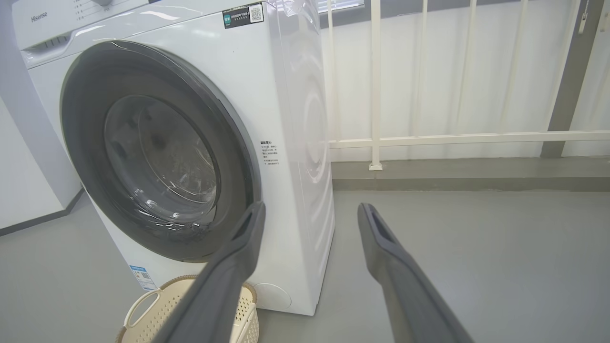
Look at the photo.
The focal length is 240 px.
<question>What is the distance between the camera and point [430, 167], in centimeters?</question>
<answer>127 cm</answer>
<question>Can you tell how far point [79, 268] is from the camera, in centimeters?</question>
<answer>97 cm</answer>
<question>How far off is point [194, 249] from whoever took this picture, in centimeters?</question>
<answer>56 cm</answer>
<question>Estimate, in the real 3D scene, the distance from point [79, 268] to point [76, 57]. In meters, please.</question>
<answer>0.94 m</answer>
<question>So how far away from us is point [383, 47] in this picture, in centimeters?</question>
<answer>112 cm</answer>
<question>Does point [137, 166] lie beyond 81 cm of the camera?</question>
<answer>Nope</answer>
